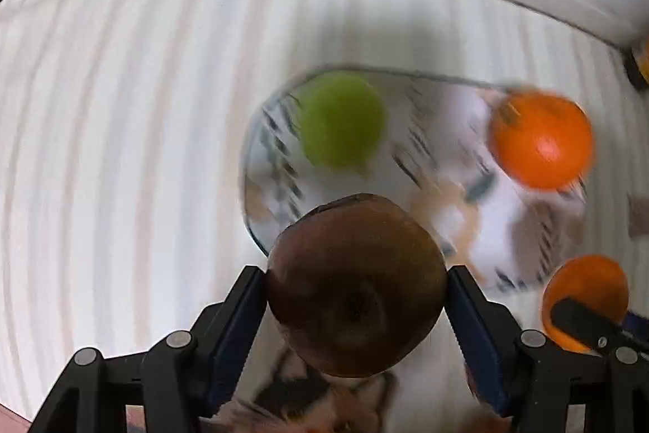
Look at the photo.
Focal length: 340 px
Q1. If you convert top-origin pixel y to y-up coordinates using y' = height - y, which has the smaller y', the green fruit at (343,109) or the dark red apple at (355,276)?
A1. the dark red apple

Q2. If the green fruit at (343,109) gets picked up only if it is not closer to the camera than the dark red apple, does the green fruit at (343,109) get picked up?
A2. yes

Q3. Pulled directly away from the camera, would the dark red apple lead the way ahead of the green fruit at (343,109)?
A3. no

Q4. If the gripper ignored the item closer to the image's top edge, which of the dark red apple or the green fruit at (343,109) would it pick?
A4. the dark red apple

